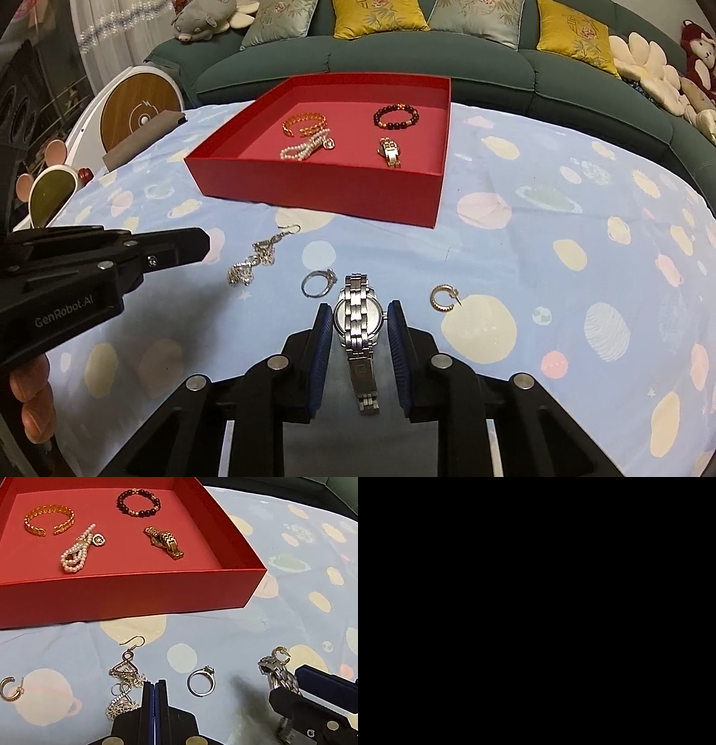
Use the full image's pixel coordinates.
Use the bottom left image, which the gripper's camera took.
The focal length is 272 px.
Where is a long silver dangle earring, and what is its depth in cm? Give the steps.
Location: (125, 680)
Edges: (112, 677), (145, 679)
Apparent size = √((145 − 112)² + (679 − 677)²) = 33 px
Real size ≈ 2.4 cm
Depth = focal length × real size ÷ apparent size = 272 × 2.4 ÷ 33 = 19.8 cm
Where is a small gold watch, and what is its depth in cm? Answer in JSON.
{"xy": [165, 542], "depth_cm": 27.8}
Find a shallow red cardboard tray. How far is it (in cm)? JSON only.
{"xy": [108, 601], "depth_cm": 19.7}
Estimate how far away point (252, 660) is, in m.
0.217
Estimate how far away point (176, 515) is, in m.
0.334
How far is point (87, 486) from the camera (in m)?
0.341
